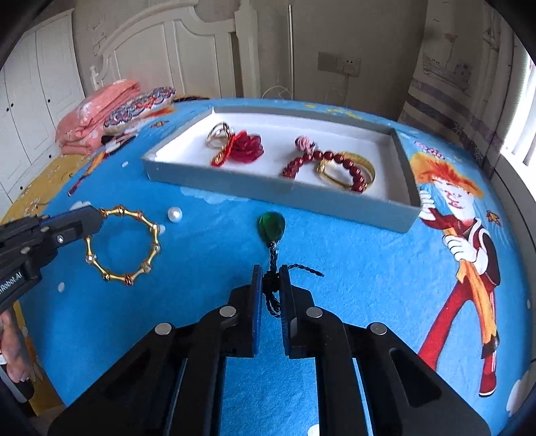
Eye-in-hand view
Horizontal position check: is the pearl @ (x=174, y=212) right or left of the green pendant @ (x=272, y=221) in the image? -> left
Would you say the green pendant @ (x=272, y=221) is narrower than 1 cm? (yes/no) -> no
